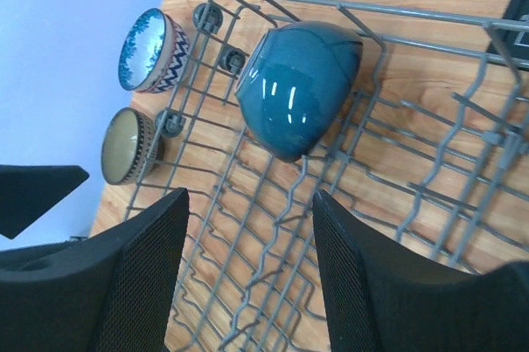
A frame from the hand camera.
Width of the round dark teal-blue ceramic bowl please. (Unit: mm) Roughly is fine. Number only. 80
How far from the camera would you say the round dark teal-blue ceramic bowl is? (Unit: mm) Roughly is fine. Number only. 271
